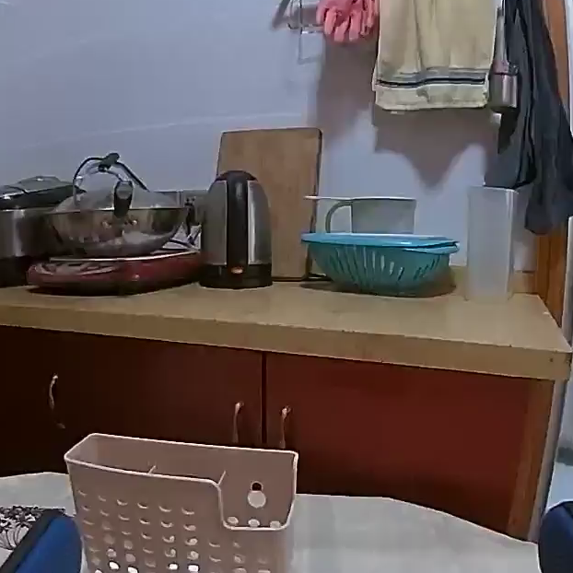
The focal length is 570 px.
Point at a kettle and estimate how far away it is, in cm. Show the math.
Pixel: (237, 211)
Endpoints: (201, 228), (270, 228)
Apparent size = 270 - 201 = 69 px
Real size: about 13.9 cm
Distance from the camera = focal length * real size / apparent size = 570 * 13.9 / 69 = 114.8 cm
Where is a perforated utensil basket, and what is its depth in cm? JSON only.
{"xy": [186, 527], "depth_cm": 41.9}
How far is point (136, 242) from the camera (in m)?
1.080
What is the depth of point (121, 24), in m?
1.344
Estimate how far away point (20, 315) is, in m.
0.915
